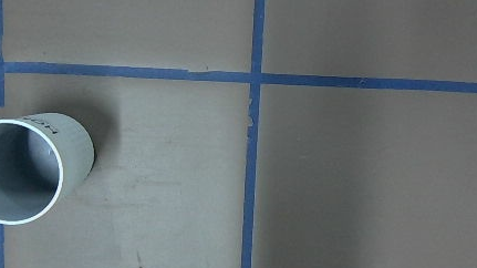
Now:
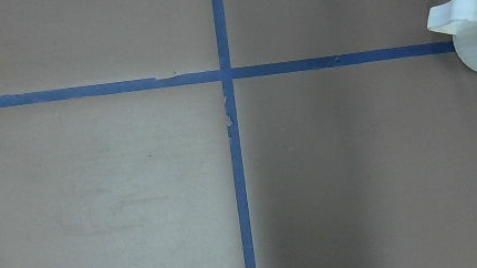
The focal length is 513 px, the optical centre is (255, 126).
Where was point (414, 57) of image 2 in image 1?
[433, 91]
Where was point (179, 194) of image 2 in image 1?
[191, 182]
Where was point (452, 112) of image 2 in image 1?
[458, 148]
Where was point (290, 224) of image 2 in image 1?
[290, 227]
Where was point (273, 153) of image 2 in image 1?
[286, 159]
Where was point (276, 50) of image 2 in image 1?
[305, 63]
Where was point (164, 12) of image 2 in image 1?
[206, 9]
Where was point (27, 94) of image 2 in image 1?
[62, 64]
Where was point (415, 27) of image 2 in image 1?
[438, 63]
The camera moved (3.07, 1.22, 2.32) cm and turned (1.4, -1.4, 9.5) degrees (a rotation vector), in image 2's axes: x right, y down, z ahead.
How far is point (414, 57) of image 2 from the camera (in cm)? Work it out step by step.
In image 1: (433, 91)
Lens distortion: small
Without the rotation = (433, 91) rotated by (-1.4, 1.4, -9.5) degrees = (439, 73)
Shift in x = 439 − 414 = 25 px
Pixels from centre = 439 − 255 = 184 px
Depth = (focal length × move right − pixels from centre × move ahead) / shift = (513 × 3.07 − 184 × 2.32) / 25 = (1574.91 − 426.88) / 25 = 1148.03 / 25 = 45.9 cm
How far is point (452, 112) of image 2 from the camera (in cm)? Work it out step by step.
In image 1: (458, 148)
Lens distortion: small
Without the rotation = (458, 148) rotated by (-1.4, 1.4, -9.5) degrees = (475, 126)
Shift in x = 475 − 452 = 23 px
Pixels from centre = 475 − 255 = 220 px
Depth = (focal length × move right − pixels from centre × move ahead) / shift = (513 × 3.07 − 220 × 2.32) / 23 = (1574.91 − 510.4) / 23 = 1064.51 / 23 = 46.3 cm
